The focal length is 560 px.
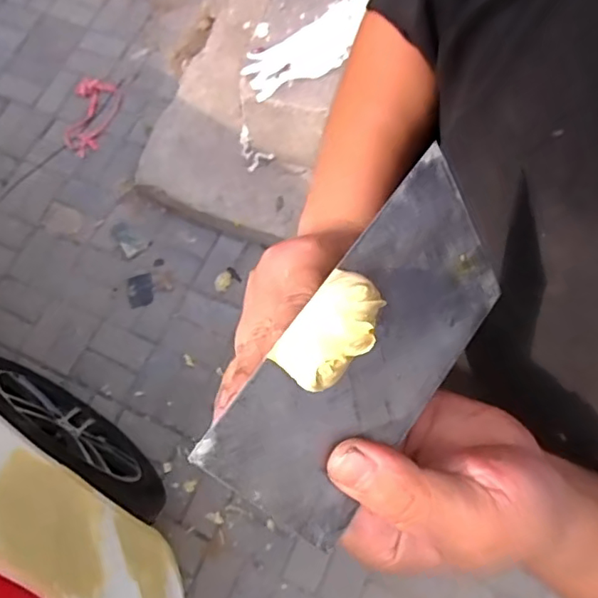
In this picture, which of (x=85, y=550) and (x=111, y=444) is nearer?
(x=85, y=550)

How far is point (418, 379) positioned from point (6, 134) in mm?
2077

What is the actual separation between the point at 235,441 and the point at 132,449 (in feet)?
4.377

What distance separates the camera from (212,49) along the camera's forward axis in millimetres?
1837

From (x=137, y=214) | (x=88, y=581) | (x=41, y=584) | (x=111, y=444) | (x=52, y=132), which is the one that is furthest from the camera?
(x=52, y=132)

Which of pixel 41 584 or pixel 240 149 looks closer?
pixel 41 584

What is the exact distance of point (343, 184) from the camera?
402mm

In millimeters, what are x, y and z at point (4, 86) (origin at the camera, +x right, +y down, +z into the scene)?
(-1038, -749, 1989)

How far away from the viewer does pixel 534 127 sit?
0.264 meters

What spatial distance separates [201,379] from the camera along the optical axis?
1.578 meters

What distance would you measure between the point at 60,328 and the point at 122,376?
244mm

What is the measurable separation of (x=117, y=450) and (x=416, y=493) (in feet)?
4.202

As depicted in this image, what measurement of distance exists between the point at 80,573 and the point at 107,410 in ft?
2.709

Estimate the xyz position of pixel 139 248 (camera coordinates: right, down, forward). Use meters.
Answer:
(-0.493, -0.155, 1.742)

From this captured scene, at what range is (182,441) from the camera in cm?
151.8

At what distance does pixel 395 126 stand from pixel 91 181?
162.0cm

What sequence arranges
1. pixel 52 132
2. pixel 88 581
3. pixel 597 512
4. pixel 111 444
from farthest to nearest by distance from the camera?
pixel 52 132 > pixel 111 444 > pixel 88 581 > pixel 597 512

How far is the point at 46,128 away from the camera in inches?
76.83

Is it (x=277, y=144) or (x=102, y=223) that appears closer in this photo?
(x=277, y=144)

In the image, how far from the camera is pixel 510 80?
0.899 feet

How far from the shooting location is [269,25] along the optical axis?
148.9 centimetres

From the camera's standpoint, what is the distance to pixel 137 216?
177.1cm

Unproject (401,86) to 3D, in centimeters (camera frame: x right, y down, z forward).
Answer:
(7.4, -15.4, 40.9)
